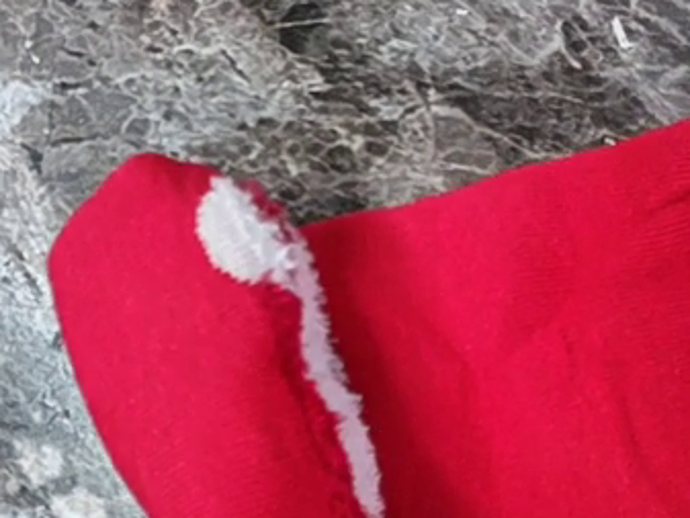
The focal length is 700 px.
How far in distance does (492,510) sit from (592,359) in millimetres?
24

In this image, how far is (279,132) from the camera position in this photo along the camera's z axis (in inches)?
4.37

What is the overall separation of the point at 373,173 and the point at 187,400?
50 mm

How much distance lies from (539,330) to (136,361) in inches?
2.03

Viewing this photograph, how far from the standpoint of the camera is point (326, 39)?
0.113m

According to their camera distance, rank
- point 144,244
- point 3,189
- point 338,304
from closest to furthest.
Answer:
point 144,244
point 338,304
point 3,189

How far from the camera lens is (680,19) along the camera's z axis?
0.102 m

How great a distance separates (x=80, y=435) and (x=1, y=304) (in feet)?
0.096

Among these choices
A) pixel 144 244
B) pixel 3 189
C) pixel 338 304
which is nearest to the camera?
pixel 144 244

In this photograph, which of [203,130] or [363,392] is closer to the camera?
[363,392]

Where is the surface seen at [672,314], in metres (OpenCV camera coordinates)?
(0.044, 0.006, 0.087)

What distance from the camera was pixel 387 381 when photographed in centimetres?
9.2

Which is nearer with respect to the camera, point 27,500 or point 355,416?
point 355,416

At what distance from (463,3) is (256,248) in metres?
0.060

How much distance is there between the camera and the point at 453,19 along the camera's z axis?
4.30 inches

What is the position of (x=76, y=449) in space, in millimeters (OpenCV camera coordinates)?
(-44, 31, 107)

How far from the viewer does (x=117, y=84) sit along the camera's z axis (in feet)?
0.391

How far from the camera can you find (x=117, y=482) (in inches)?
4.11

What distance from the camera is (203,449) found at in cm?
6.9

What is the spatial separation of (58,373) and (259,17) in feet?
0.229

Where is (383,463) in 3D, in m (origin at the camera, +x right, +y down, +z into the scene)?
(0.005, 0.027, 0.089)

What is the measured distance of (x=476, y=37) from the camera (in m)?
0.108

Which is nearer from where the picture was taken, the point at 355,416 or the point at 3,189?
the point at 355,416
